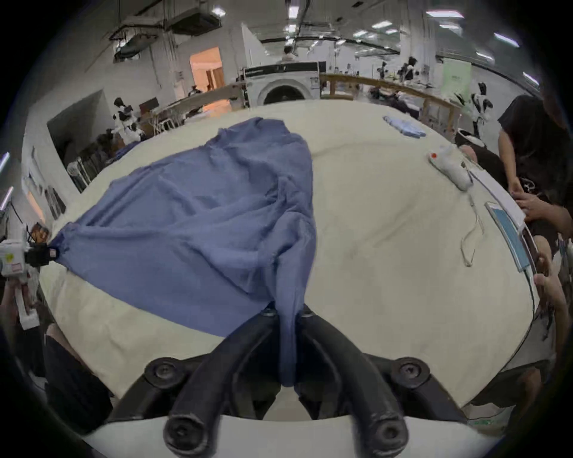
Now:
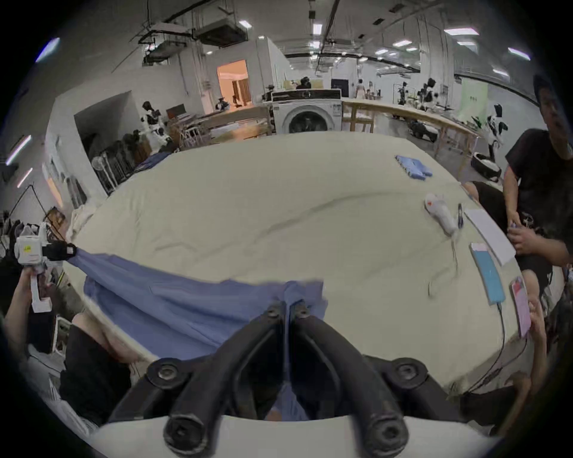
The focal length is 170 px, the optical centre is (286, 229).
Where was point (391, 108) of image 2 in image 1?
[372, 80]
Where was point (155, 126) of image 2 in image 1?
[128, 122]
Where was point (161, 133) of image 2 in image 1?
[134, 129]
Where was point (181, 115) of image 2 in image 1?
[154, 109]
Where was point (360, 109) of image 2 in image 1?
[338, 82]
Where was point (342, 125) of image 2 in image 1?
[321, 99]
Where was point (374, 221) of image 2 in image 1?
[374, 172]
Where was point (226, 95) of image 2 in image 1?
[200, 84]
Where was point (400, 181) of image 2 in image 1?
[394, 138]
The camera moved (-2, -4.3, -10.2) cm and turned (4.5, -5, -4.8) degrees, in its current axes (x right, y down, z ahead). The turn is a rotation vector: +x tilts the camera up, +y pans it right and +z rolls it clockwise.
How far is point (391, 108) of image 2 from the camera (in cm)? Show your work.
In image 1: (372, 80)
Lens distortion: too large to triangulate
Estimated depth ≈ 104.2 cm
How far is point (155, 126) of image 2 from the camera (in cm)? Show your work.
In image 1: (128, 122)
Lens distortion: too large to triangulate
Estimated depth ≈ 252.2 cm
